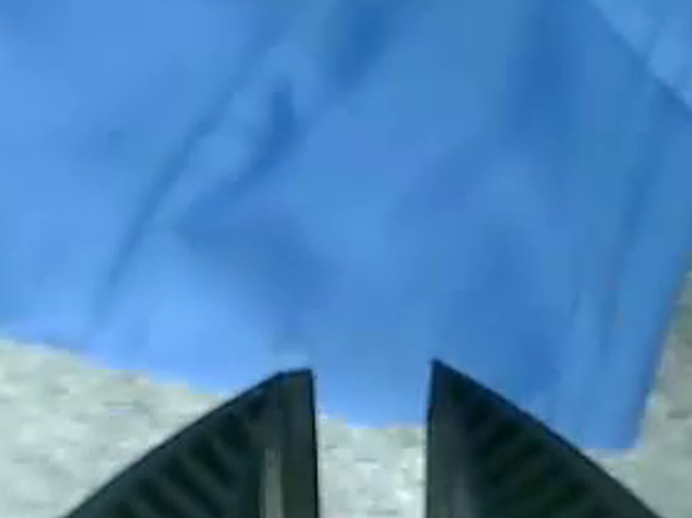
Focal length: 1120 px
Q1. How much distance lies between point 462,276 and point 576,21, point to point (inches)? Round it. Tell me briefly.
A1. I get 2 inches.

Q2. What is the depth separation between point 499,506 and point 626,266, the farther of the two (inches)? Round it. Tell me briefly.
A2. 4 inches.

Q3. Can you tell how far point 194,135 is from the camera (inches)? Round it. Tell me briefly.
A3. 8 inches, roughly.

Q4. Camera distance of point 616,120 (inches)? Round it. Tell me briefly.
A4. Somewhere near 8 inches.

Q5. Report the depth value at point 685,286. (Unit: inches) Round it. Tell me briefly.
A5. Its depth is about 8 inches.

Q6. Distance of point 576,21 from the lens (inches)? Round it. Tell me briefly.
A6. About 8 inches from the camera.

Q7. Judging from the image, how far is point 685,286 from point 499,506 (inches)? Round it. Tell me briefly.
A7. approx 4 inches

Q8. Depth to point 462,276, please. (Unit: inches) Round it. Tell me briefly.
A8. Close to 8 inches.

